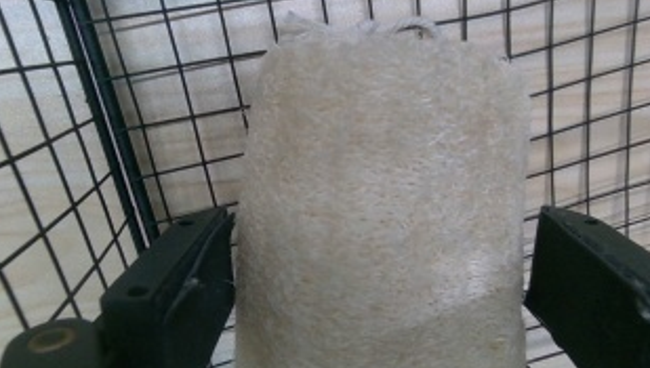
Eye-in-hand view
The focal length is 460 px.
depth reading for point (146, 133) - 12.5cm
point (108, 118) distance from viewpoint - 12.0cm
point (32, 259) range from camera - 13.2cm
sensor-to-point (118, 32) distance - 11.7cm
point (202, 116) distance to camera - 12.5cm
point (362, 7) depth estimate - 12.3cm
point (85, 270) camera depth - 13.5cm
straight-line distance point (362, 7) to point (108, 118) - 7.2cm
